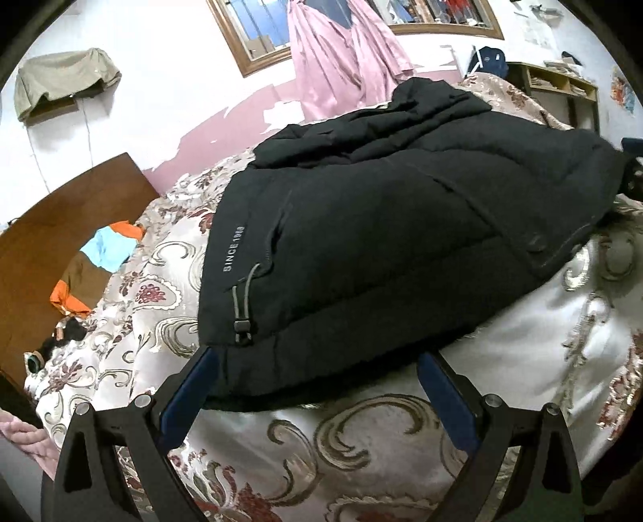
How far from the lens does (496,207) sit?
11.9cm

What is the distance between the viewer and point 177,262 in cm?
28.1

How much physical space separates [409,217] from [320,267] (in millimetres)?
65

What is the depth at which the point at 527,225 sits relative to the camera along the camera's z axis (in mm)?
104

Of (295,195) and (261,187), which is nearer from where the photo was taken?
(295,195)

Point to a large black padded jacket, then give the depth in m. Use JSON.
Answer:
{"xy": [382, 241], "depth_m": 0.147}

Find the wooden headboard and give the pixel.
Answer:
(60, 209)

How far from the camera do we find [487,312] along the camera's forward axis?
0.105 m

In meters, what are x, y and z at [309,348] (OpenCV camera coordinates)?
(-0.005, 0.038, 0.134)

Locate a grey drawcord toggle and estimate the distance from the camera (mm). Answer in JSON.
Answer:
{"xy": [241, 325], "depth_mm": 157}

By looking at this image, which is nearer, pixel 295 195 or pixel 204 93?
pixel 295 195

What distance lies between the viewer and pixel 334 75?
96.3cm

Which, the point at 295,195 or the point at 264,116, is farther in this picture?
the point at 264,116

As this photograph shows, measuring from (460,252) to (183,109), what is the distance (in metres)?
1.618

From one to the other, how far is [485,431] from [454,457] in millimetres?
74

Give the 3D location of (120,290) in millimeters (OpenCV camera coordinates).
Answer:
(-531, 31, 512)

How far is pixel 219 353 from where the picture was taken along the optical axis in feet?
0.509

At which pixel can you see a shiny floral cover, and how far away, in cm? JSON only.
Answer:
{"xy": [362, 450], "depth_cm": 11.7}

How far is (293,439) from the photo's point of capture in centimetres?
13.5

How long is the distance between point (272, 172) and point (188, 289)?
214 millimetres

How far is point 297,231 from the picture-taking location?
18.9cm
